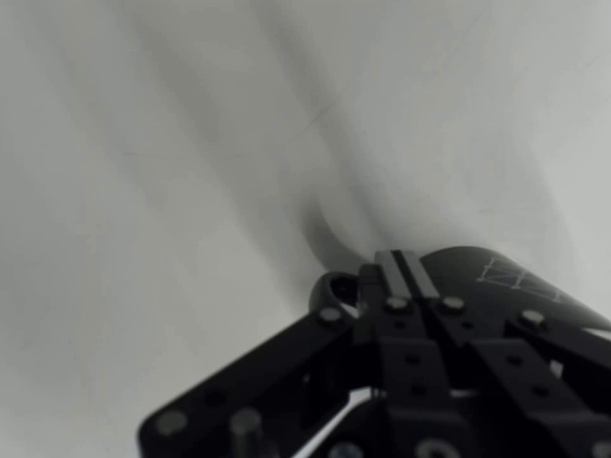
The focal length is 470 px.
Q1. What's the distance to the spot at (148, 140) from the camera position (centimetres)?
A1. 22 cm

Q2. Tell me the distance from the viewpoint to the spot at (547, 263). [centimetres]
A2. 23 cm

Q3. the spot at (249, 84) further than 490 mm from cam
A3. no

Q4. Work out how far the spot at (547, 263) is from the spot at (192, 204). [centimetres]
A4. 18 cm

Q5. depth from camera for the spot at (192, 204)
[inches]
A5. 9 in

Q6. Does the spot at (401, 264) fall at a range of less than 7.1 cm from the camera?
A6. no

